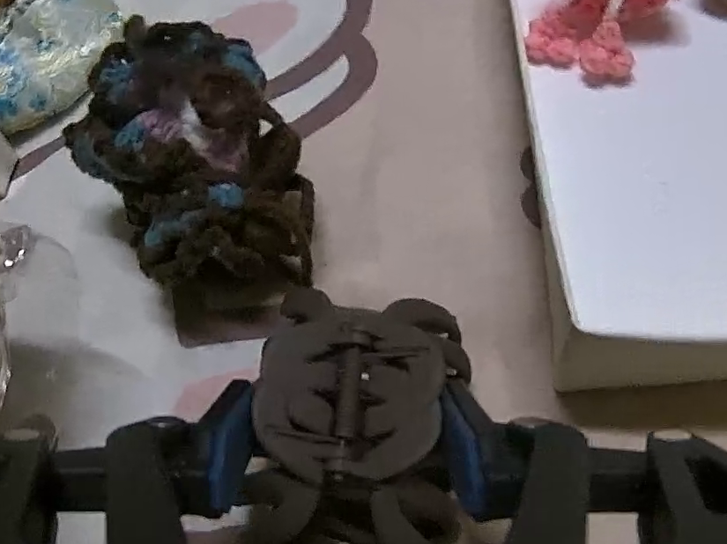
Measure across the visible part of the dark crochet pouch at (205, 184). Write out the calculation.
Physical size ~ 10.0 cm
Endpoints: (122, 31), (266, 296)
Apparent size = sqrt((266 - 122)**2 + (296 - 31)**2) = 302 px
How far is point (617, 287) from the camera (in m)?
0.21
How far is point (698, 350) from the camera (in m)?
0.15
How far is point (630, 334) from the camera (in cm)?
14.8
